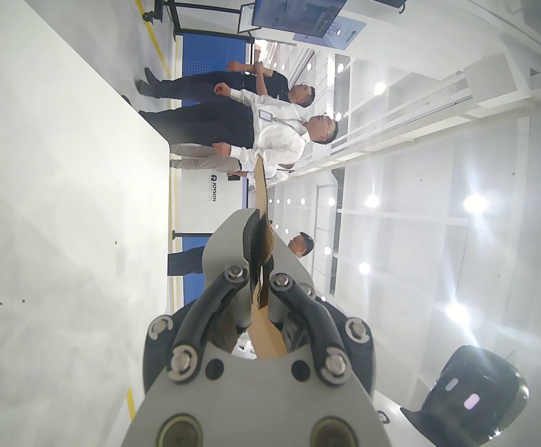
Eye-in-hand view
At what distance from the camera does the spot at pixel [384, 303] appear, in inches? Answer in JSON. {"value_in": 172}
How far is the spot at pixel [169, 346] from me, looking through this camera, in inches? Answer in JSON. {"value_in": 3}
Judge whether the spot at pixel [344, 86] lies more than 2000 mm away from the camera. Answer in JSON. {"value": true}
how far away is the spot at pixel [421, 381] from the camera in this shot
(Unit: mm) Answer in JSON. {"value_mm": 3582}
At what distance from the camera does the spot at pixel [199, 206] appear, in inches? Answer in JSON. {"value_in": 121}
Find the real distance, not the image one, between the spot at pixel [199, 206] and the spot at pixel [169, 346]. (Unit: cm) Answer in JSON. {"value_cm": 316}
